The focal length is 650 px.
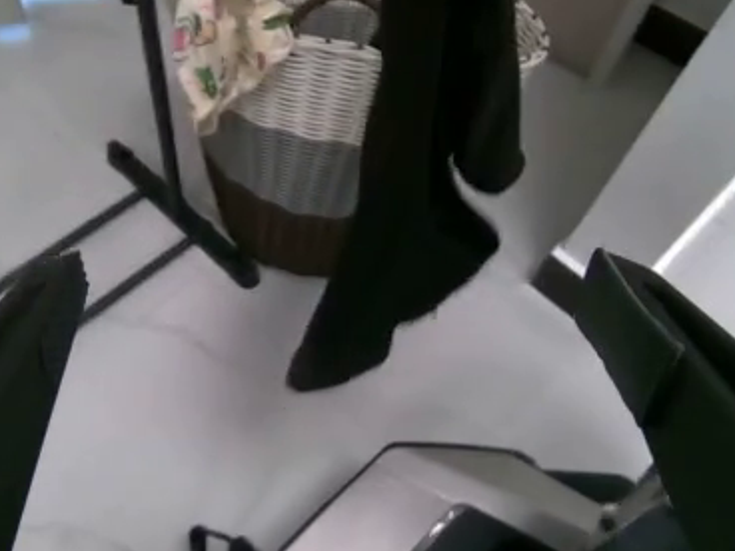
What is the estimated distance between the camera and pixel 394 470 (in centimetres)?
69.4

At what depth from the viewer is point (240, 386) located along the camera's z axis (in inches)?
38.77

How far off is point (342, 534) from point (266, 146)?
50.2cm

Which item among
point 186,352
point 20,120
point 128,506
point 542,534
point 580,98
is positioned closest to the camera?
point 542,534

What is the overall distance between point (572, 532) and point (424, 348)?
0.43 metres

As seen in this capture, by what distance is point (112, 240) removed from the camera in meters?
1.09

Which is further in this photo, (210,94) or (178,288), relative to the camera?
(178,288)

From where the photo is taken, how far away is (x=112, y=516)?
2.763 feet

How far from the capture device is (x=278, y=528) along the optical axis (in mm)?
878

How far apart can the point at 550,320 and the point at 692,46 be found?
0.78 meters

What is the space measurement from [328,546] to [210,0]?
61.3cm

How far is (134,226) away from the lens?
1.11 m

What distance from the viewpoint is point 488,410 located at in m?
1.04

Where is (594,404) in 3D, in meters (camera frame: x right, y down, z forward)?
(0.356, 0.206, 1.076)

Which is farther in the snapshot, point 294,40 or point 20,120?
point 20,120

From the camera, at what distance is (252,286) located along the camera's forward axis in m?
1.09

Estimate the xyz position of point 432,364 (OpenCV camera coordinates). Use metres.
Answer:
(0.102, 0.144, 1.066)

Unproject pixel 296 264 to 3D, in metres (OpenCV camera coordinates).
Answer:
(-0.118, -0.018, 1.072)

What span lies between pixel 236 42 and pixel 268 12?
46 millimetres

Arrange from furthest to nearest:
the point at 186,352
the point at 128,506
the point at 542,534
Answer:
the point at 186,352, the point at 128,506, the point at 542,534

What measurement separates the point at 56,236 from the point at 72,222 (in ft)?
0.13

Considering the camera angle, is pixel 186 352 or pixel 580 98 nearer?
pixel 186 352

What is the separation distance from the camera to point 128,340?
3.256 feet
